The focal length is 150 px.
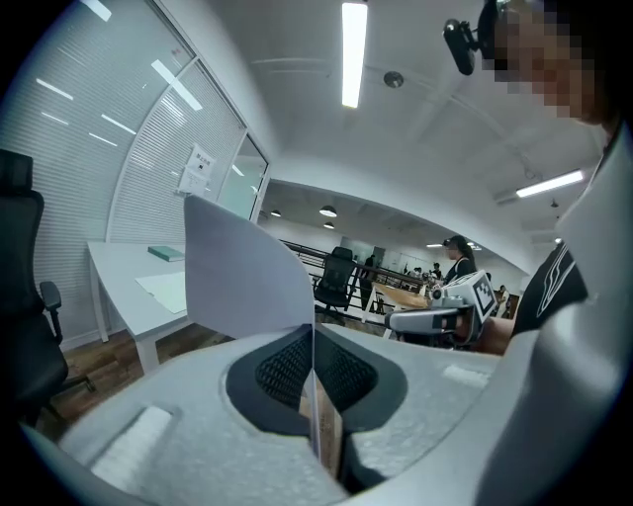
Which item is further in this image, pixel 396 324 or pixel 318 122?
pixel 318 122

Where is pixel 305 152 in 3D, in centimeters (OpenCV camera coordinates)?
(-20.6, -198.6, 266.5)

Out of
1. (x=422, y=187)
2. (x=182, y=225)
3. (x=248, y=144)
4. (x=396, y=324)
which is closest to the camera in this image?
(x=396, y=324)

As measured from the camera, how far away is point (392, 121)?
89.45 inches

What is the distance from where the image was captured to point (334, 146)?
8.546ft

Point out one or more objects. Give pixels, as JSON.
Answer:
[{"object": "white table", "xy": [120, 289]}, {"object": "green book", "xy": [166, 255]}]

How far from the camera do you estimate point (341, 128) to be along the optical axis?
256.0 centimetres

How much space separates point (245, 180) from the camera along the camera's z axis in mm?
2137

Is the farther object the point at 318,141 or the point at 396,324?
the point at 318,141

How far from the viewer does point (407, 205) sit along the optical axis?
248.2 cm

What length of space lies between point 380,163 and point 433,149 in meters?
1.404

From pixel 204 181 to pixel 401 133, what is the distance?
3.615 metres

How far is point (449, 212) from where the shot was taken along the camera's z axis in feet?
7.866

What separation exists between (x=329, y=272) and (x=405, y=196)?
2.015 meters

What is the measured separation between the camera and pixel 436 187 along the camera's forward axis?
7.932 feet

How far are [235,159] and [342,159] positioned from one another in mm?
1909

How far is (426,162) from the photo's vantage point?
241.2cm

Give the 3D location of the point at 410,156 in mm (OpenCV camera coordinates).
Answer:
(1951, -1950, 2443)
